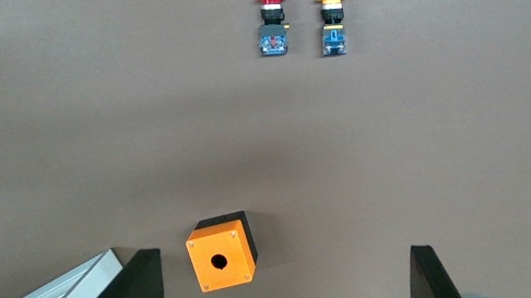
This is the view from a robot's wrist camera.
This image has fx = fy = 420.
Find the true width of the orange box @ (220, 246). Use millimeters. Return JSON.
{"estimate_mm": 84}
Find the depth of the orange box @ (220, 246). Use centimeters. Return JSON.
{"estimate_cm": 56.4}
